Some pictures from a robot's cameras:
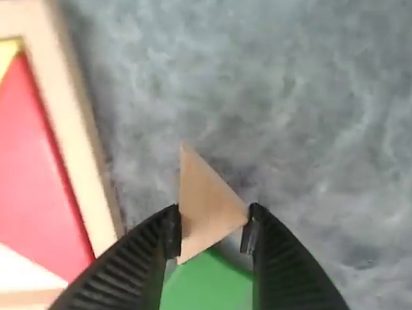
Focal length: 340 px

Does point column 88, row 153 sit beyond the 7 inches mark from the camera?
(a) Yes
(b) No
(b) No
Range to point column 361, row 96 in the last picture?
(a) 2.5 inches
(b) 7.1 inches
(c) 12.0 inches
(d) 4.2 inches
(d) 4.2 inches
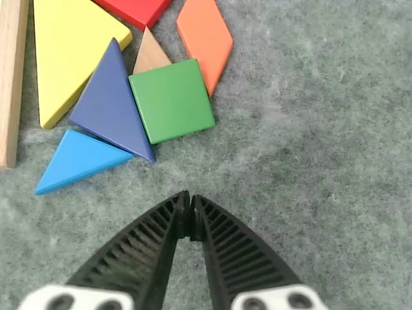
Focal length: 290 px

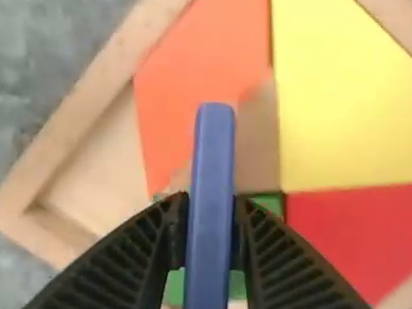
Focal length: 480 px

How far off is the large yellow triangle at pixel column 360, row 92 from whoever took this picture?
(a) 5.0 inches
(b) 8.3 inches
(a) 5.0 inches
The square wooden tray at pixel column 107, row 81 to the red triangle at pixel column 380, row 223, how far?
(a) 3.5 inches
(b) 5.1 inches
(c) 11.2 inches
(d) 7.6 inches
(a) 3.5 inches
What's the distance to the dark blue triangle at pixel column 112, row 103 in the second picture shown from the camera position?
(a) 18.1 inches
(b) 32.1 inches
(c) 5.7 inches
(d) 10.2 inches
(c) 5.7 inches
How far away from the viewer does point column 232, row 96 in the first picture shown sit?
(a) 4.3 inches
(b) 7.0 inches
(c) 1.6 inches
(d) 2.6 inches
(a) 4.3 inches
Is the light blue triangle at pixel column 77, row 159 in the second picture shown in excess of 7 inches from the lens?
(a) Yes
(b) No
(b) No
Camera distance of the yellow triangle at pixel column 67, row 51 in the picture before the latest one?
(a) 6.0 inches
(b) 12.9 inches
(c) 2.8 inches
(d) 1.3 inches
(a) 6.0 inches
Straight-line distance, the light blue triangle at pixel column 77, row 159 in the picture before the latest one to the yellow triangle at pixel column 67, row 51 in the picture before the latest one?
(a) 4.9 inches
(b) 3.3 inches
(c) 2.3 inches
(c) 2.3 inches
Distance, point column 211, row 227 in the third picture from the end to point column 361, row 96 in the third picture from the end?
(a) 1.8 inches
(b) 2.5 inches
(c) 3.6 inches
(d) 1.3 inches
(b) 2.5 inches
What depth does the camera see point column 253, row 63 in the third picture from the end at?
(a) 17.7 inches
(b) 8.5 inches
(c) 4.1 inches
(c) 4.1 inches
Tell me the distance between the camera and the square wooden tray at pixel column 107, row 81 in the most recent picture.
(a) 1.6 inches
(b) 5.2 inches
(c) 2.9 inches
(b) 5.2 inches
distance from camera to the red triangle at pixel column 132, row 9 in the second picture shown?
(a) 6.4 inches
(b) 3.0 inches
(a) 6.4 inches
